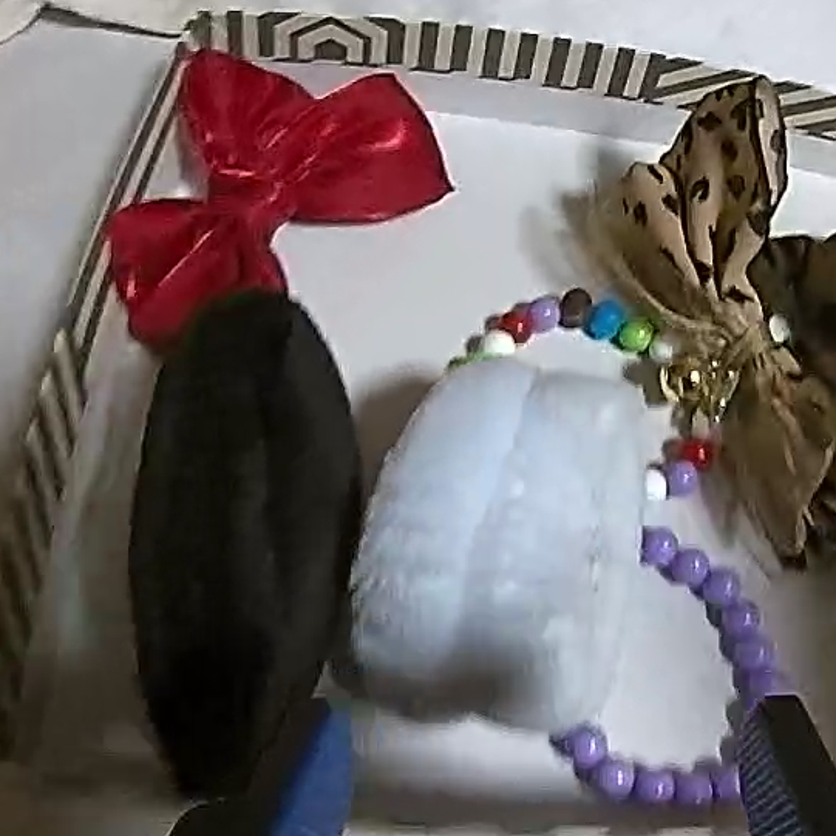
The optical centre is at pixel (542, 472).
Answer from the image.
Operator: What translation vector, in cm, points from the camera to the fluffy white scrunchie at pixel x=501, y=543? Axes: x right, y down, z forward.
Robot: -1.0, 1.3, 18.4
